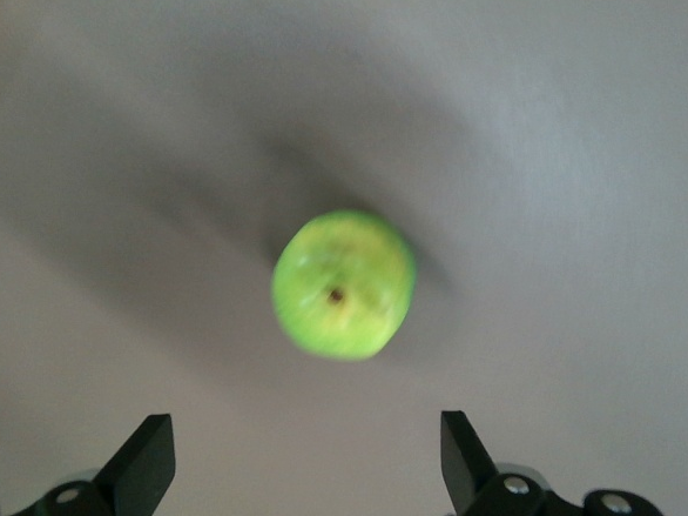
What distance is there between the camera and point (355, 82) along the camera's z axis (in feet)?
0.845

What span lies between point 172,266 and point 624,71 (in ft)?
0.961

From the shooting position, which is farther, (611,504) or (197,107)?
(197,107)

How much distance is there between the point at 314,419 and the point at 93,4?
30.6 cm

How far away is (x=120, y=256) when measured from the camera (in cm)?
31.8

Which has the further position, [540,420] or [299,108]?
[540,420]

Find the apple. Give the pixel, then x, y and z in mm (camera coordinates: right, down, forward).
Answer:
(342, 285), at (-1, 13, 224)

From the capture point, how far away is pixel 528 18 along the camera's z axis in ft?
0.765

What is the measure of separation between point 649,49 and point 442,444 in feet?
0.724

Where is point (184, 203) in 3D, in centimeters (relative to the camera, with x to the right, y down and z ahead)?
(-10.5, -3.6, 29.8)

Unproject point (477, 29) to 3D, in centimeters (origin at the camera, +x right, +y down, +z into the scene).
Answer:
(7.0, -12.1, 23.9)

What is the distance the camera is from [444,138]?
0.844 feet

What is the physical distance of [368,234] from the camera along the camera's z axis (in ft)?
0.748

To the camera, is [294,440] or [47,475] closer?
[294,440]

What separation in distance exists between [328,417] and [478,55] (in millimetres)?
251

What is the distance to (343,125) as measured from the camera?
265 mm

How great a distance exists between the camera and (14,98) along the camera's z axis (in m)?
0.298

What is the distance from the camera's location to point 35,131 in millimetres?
302
